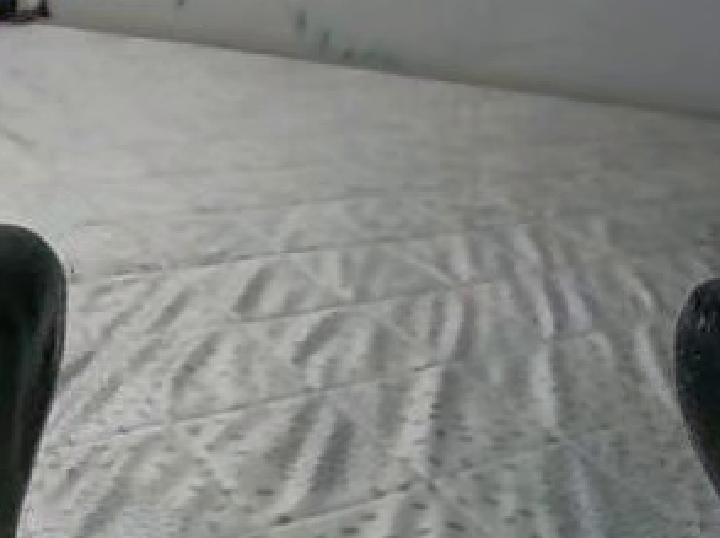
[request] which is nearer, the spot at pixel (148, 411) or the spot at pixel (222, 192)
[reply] The spot at pixel (148, 411)
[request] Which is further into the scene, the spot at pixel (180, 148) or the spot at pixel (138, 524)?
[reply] The spot at pixel (180, 148)
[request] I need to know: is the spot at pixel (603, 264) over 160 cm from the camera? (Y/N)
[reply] N
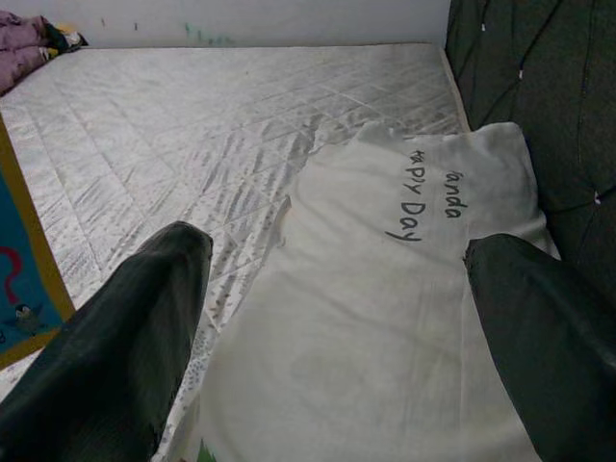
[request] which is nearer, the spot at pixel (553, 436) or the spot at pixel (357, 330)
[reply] The spot at pixel (553, 436)
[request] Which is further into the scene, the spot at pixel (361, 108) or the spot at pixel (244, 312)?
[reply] The spot at pixel (361, 108)
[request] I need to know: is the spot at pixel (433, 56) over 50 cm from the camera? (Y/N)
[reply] Y
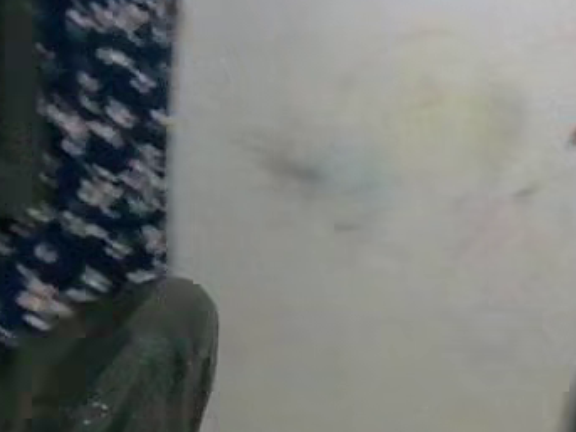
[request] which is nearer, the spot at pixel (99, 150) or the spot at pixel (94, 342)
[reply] The spot at pixel (94, 342)
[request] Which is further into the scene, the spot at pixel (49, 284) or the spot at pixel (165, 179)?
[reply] The spot at pixel (165, 179)
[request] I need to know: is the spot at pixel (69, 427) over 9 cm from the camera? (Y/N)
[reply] N
